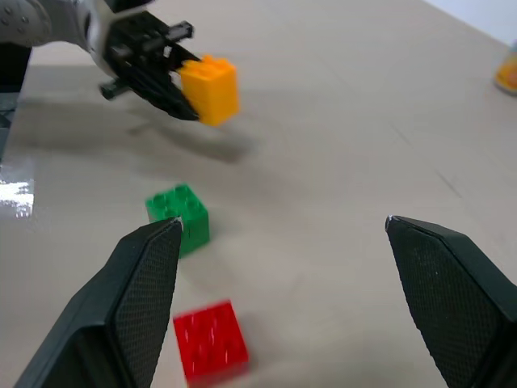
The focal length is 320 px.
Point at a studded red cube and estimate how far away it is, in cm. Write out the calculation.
Location: (211, 341)
Edge pixels: (180, 354), (241, 335)
Size in pixels = √((241 - 180)² + (354 - 335)²) = 64 px
True size ≈ 3.0 cm
Distance = focal length · true size / size in pixels = 320 · 3.0 / 64 = 15.0 cm
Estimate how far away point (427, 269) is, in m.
0.08
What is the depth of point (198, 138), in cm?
30.5
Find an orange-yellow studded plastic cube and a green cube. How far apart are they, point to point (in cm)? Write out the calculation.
Orange-yellow studded plastic cube: at (208, 80), depth ≈ 22.5 cm
Green cube: at (176, 202), depth ≈ 21.2 cm
Gap across the image ≈ 8.8 cm
Depth gap = 22.5 - 21.2 = 1.3 cm
Straight-line distance = √(gap across the image² + depth gap²) = √(8.8² + 1.3²) = 8.9 cm
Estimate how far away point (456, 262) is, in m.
0.07
